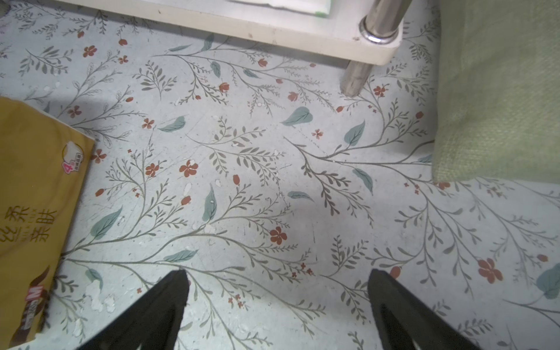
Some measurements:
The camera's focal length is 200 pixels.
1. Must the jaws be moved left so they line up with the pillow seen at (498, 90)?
no
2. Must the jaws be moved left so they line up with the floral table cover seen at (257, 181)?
yes
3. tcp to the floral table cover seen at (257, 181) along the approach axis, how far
104 millimeters
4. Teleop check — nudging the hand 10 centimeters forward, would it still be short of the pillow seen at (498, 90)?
no
